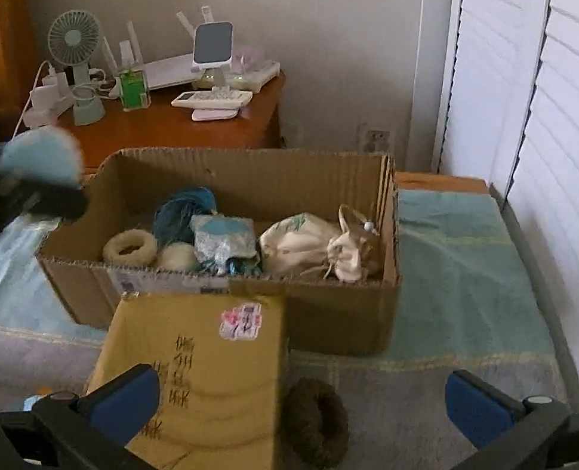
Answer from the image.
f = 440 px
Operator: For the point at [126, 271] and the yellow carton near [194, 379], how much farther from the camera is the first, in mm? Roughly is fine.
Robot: by 51 mm
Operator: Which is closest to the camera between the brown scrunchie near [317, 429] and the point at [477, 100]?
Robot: The brown scrunchie near [317, 429] is in front.
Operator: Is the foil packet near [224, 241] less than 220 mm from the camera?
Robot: no
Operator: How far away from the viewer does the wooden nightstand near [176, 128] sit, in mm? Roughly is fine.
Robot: Depth: 678 mm.
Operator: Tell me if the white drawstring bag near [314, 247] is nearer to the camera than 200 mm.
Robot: no
